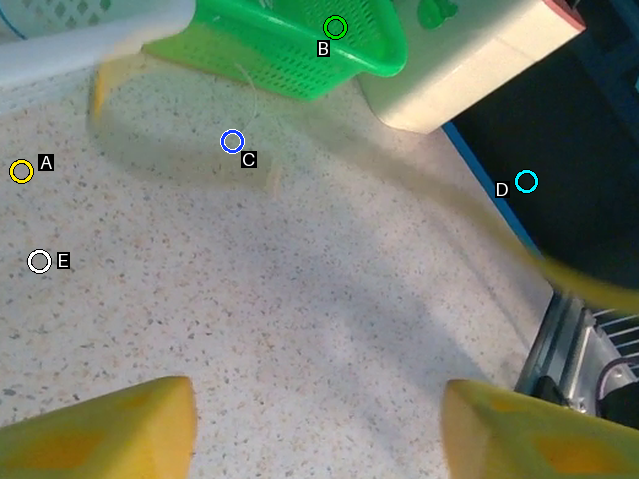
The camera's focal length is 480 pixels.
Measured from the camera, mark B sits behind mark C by 9.8 cm.
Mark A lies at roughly 26.3 cm from the camera.
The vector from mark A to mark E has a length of 5.6 cm.
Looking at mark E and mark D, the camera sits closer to mark E.
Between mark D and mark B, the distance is 36.2 cm.
